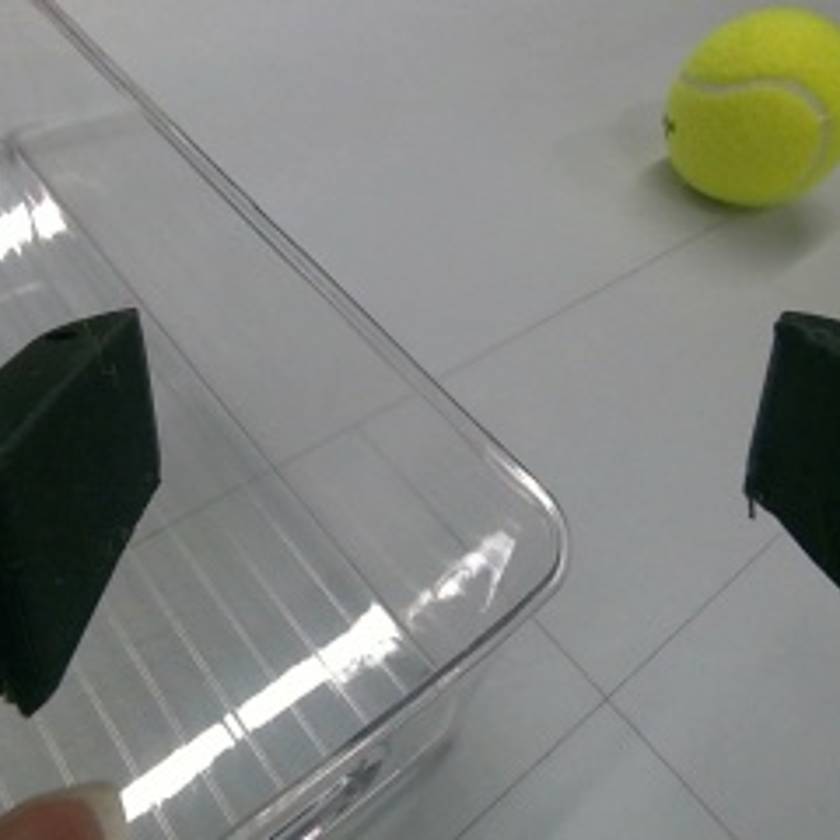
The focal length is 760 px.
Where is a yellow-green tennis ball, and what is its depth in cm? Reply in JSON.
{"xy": [768, 96], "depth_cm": 24.6}
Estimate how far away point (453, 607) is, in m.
0.172
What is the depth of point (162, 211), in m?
0.249
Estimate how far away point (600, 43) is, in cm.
36.5
